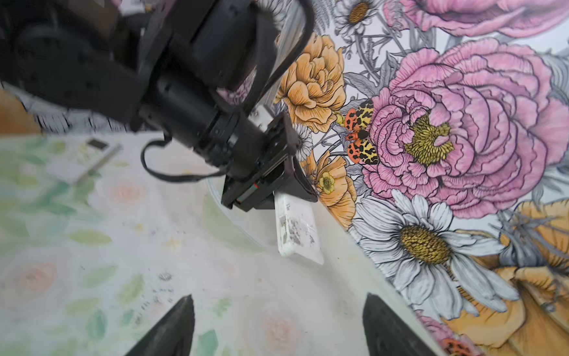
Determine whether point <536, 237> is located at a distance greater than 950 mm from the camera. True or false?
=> false
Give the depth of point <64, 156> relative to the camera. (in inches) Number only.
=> 16.5
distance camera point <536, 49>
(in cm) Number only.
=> 36.9
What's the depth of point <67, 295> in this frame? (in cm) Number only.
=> 28.8
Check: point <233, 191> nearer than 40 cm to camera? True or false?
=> true
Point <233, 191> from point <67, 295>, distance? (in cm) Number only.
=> 28.8
